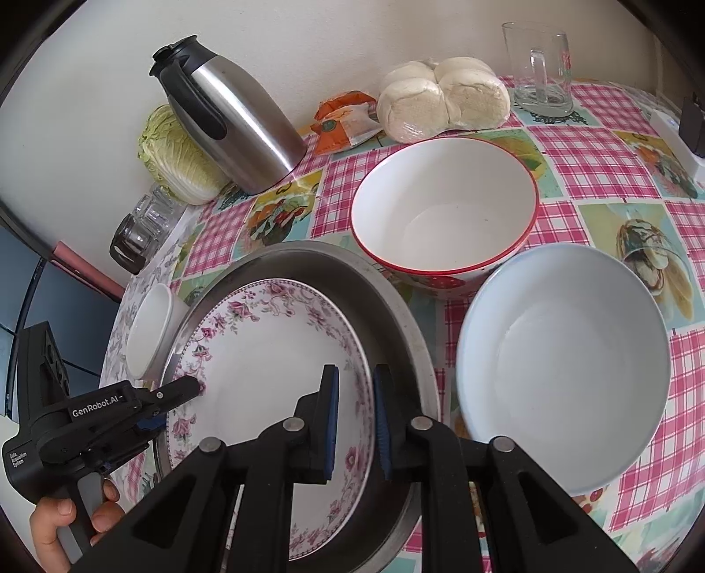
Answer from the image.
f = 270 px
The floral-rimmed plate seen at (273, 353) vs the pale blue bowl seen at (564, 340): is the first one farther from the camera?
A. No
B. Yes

B.

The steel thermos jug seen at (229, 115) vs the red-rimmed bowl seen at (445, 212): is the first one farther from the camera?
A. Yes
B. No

A.

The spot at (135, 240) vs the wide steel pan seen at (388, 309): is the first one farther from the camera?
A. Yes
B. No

A.

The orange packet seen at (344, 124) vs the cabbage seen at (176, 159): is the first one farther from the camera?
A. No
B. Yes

A.

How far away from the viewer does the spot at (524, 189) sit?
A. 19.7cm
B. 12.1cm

B.

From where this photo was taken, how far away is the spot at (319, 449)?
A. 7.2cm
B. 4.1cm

A.

